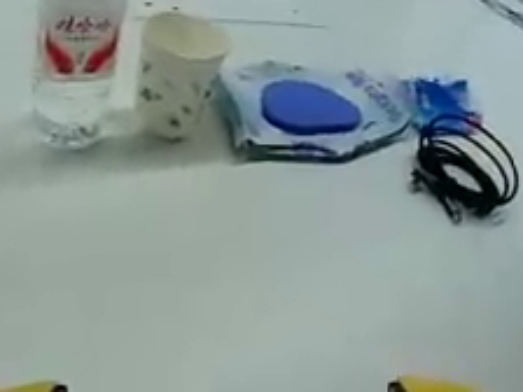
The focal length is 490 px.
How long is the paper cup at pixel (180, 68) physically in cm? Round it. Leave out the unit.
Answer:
10
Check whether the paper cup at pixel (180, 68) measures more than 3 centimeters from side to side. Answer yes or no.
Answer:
yes
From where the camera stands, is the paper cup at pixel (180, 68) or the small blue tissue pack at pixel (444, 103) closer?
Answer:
paper cup
